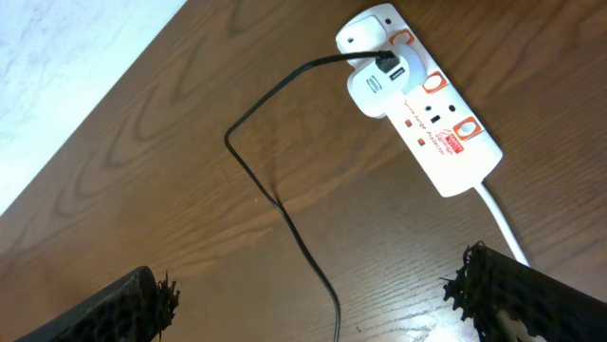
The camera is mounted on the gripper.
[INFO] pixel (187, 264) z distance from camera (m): 0.467
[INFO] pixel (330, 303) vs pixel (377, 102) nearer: pixel (377, 102)
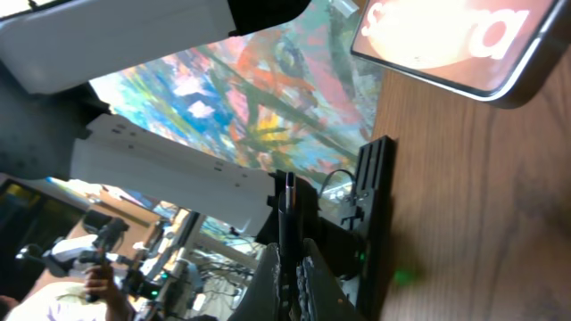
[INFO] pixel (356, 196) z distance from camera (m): 0.430
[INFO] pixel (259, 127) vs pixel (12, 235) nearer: pixel (259, 127)
